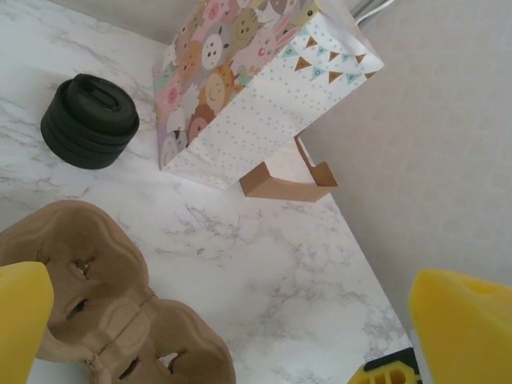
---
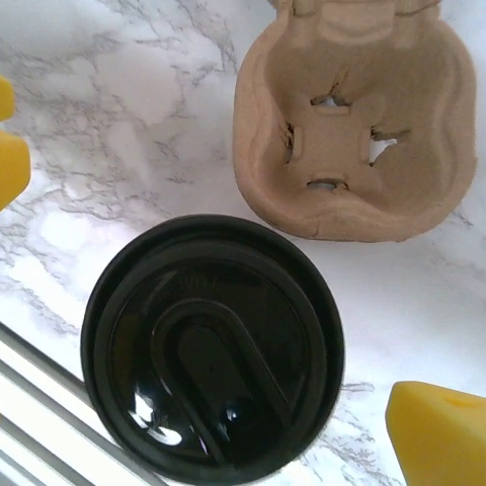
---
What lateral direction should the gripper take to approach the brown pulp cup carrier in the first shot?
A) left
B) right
A)

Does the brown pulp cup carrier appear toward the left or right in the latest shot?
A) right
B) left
A)

